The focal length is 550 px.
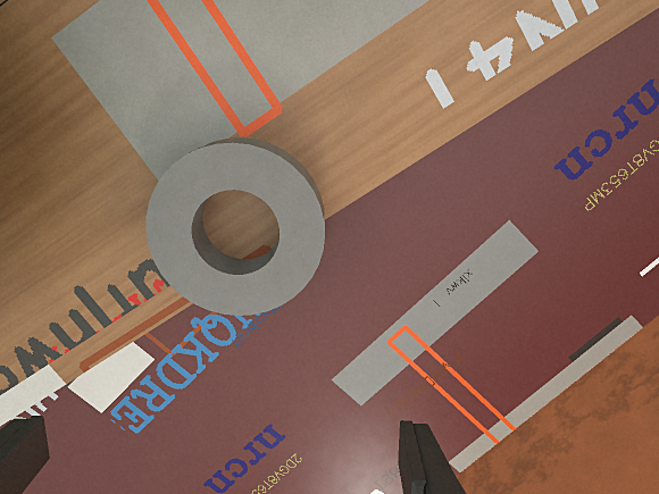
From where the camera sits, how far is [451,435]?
24.8cm

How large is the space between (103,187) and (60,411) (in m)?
0.106

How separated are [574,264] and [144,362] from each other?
0.609 ft

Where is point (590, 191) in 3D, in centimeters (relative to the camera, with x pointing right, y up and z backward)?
(10.3, 2.2, -21.6)

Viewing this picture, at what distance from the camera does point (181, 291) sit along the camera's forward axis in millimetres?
205

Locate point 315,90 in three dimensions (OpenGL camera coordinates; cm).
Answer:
(-0.5, 5.8, -20.3)

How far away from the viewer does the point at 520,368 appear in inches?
9.37

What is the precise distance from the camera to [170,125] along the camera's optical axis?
0.678 feet

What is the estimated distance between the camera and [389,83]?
203mm

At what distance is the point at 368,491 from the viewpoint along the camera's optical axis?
0.256m

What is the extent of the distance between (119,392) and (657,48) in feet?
0.837

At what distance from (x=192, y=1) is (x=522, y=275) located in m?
0.164

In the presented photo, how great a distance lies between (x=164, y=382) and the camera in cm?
23.9

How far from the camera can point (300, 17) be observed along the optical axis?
0.196 meters

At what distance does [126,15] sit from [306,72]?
0.066 m

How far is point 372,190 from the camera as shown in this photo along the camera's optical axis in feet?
0.707

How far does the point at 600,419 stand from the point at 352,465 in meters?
0.327

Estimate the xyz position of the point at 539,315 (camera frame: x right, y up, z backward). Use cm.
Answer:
(8.8, -2.9, -23.1)
